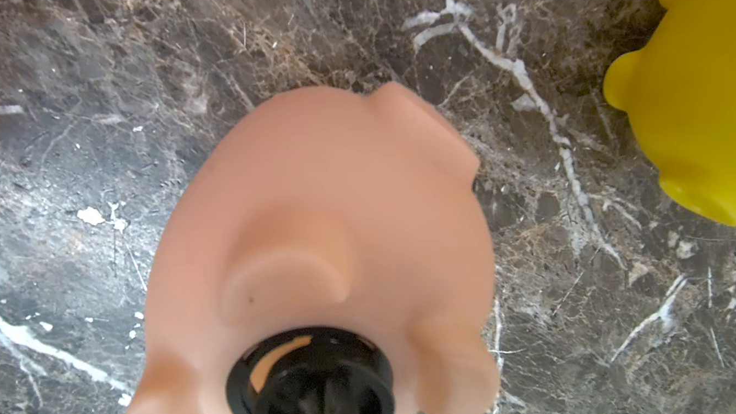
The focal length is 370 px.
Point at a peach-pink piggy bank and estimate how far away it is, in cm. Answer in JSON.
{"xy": [327, 226], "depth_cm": 7.9}
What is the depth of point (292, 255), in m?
0.073
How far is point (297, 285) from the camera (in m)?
0.075
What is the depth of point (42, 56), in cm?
15.0
